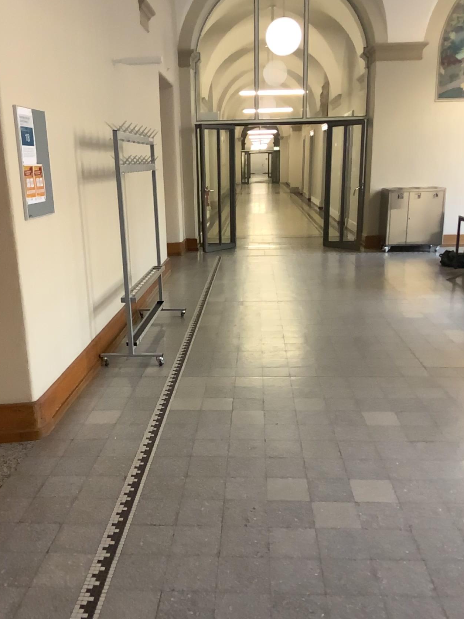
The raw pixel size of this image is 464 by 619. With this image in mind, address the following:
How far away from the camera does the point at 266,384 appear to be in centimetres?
410

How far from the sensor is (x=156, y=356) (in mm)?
4644

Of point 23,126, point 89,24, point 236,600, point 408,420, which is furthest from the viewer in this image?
point 89,24

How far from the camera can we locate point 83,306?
4402 millimetres

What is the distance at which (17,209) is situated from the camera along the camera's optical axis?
3.11m

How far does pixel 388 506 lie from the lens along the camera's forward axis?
8.65 feet

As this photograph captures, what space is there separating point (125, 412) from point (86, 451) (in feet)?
1.72

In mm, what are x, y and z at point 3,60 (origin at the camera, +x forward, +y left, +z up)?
(2931, 1147, 1251)

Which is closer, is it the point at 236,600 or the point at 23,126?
the point at 236,600

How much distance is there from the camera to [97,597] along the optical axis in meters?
2.10

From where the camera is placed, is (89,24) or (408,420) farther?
(89,24)

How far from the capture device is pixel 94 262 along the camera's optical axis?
4.78m

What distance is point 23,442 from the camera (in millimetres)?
3296

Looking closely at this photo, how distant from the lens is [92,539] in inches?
95.5

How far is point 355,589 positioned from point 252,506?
0.65 m

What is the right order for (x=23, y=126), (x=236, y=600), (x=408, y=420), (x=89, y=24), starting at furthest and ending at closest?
(x=89, y=24) → (x=408, y=420) → (x=23, y=126) → (x=236, y=600)

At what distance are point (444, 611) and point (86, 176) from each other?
3806 mm

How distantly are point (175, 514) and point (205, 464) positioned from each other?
0.46 m

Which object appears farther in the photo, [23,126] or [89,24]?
[89,24]

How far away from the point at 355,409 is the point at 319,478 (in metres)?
0.89

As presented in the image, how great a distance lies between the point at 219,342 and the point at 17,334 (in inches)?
79.8

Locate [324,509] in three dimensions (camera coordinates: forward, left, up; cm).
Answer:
(263, -42, -90)

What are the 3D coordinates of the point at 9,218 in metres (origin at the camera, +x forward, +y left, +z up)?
(3.07, 1.18, 0.48)
